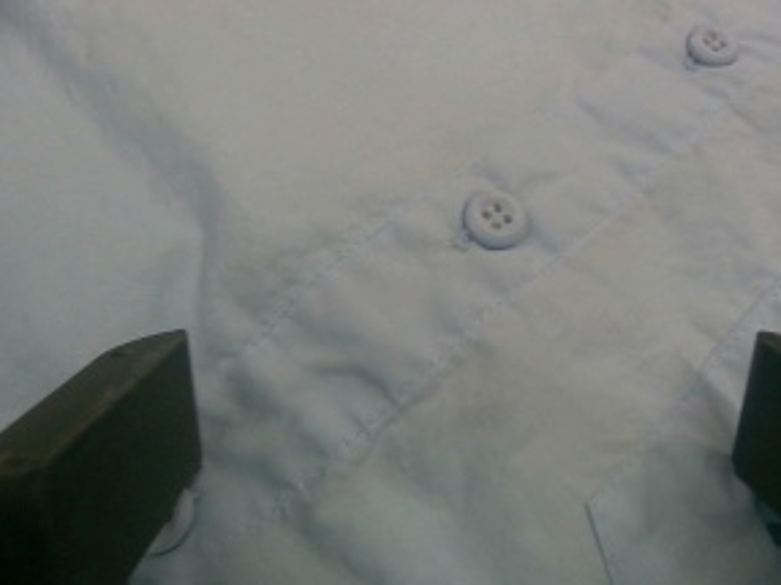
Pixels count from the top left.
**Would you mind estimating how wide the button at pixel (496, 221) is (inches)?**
0.6 inches.

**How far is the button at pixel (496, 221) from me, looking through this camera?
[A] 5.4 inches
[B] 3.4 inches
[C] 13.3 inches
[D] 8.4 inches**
A

